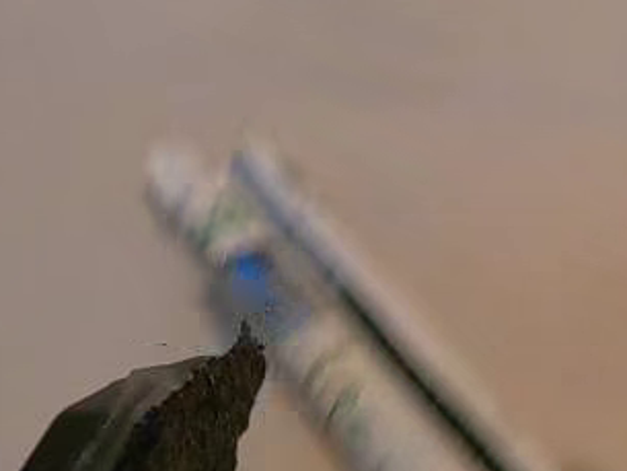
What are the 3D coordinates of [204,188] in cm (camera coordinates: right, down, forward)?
(-2.3, -1.0, 19.0)

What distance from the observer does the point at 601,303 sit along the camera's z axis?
6.55 inches

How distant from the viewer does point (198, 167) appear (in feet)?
0.64

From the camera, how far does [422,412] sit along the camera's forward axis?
0.475ft

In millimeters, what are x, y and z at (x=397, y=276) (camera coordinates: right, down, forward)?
(18, 9, 172)

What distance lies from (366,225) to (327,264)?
0.02m

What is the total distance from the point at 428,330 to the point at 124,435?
3.60 inches

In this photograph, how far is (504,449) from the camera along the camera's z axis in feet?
0.45

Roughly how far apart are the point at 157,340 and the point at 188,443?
0.08 meters

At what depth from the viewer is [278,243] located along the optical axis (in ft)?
0.58

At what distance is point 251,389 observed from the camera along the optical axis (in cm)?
11.5

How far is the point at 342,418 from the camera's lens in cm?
14.6

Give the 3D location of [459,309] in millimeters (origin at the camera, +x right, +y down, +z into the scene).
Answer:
(29, 15, 166)

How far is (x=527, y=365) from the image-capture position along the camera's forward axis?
0.16 metres

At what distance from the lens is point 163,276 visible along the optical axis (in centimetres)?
17.3
